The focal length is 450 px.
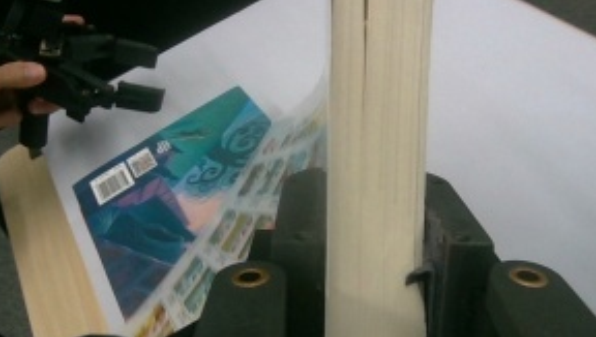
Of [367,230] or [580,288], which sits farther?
[580,288]

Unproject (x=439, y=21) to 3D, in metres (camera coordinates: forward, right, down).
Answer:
(0.482, 0.154, -0.159)

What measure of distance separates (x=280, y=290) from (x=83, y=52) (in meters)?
0.428

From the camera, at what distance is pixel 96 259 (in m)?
0.390

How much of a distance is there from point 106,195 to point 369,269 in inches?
13.59

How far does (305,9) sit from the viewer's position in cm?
54.4

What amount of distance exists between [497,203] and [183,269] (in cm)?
24.0

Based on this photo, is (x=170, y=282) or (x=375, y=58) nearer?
(x=375, y=58)

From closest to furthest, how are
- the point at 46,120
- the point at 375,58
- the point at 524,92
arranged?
1. the point at 375,58
2. the point at 524,92
3. the point at 46,120

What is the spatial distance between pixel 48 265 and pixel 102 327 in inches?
3.79

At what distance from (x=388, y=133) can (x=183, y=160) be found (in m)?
0.323

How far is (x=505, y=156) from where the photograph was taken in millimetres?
365

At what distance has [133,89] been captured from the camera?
402 millimetres

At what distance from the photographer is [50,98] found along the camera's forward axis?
0.396 m

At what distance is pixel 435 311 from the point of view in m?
0.077

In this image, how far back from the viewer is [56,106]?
0.416m

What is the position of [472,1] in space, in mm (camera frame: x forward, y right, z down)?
(491, 195, -186)

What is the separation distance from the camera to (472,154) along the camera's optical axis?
37.2 centimetres

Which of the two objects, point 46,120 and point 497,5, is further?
point 497,5

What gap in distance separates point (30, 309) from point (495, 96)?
18.00 inches

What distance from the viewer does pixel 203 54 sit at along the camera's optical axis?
53.3 cm

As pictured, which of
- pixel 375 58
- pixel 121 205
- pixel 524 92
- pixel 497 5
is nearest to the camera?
pixel 375 58

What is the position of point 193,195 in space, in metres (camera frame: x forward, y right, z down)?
(0.352, -0.080, 0.021)
